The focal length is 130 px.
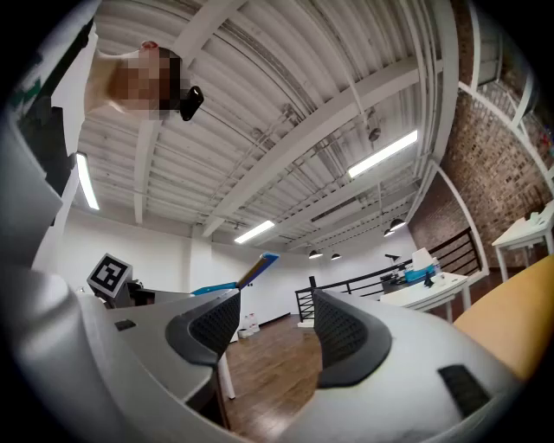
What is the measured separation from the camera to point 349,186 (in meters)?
2.73

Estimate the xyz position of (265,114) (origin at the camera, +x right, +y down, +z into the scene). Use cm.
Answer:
(-18.4, -141.0, 145.5)

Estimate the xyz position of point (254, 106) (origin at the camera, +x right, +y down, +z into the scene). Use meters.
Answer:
(-0.321, -1.457, 1.348)

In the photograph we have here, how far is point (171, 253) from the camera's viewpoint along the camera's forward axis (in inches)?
105.22

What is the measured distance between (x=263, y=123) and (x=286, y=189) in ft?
4.63

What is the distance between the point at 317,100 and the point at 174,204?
3380 millimetres

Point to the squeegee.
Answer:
(256,267)

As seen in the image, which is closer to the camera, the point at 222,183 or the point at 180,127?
the point at 180,127

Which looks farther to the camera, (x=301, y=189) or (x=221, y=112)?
(x=301, y=189)

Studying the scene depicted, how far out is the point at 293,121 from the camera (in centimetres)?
158.2

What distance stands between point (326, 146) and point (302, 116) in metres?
0.64

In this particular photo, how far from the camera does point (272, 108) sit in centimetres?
139.5

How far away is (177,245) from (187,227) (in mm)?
555

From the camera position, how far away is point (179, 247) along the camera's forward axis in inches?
112.42

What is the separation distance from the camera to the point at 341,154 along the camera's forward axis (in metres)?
2.08

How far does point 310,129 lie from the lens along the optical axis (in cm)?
145.9

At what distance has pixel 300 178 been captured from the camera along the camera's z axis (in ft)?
8.18

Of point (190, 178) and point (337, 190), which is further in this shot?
point (337, 190)
